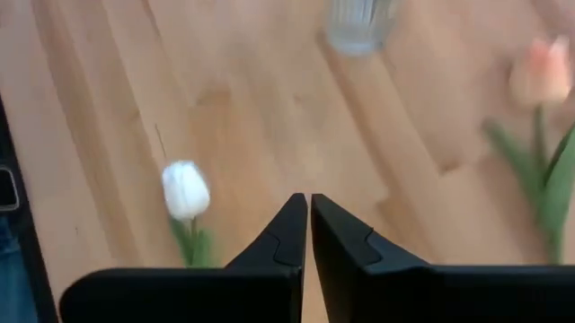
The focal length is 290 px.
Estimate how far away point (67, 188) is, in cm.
28.1
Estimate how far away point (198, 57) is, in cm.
27.1
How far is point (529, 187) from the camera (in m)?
0.21
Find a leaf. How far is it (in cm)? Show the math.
Pixel: (524, 165)
Endpoints: (492, 121), (542, 196)
Apparent size = √((542 - 492)² + (196 - 121)²) = 90 px
Actual size ≈ 6.3 cm
Distance = focal length · actual size / apparent size = 290 · 6.3 / 90 = 20.3 cm
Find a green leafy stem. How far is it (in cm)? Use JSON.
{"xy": [545, 176], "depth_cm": 20.9}
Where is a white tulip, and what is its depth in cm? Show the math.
Pixel: (186, 191)
Endpoints: (171, 164), (196, 216)
Apparent size = √((196 - 171)² + (216 - 164)²) = 58 px
Actual size ≈ 4.7 cm
Distance = focal length · actual size / apparent size = 290 · 4.7 / 58 = 23.5 cm
